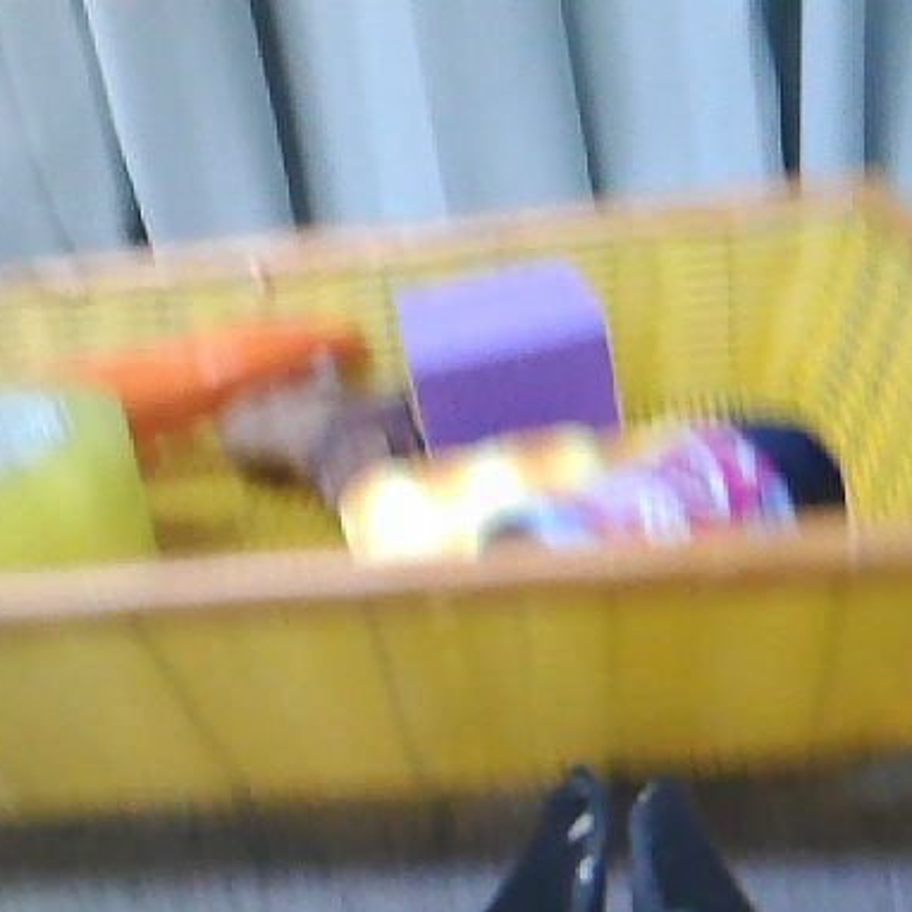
The yellow basket at (273,669): nearer than 0.06 m to the end effector's fingertips? Return a boolean.
false
